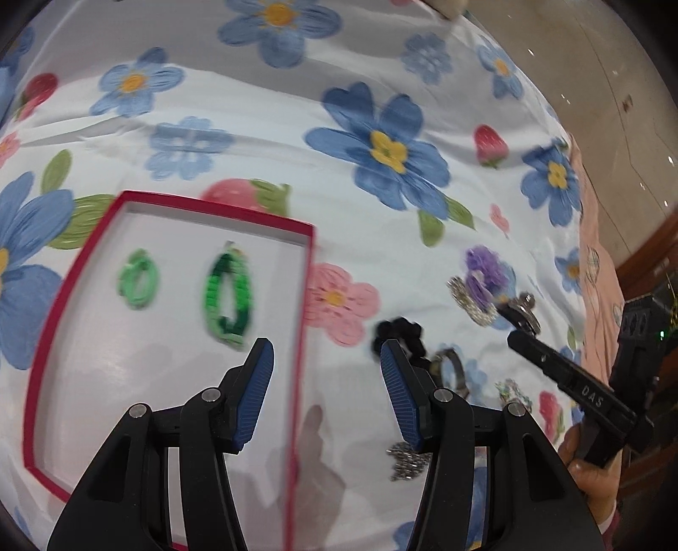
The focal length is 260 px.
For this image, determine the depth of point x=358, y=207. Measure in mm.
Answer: 308
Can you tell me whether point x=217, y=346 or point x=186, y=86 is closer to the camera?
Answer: point x=217, y=346
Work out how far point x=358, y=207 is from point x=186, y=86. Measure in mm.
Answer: 304
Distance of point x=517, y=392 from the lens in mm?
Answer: 264
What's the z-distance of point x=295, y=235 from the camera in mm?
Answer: 254
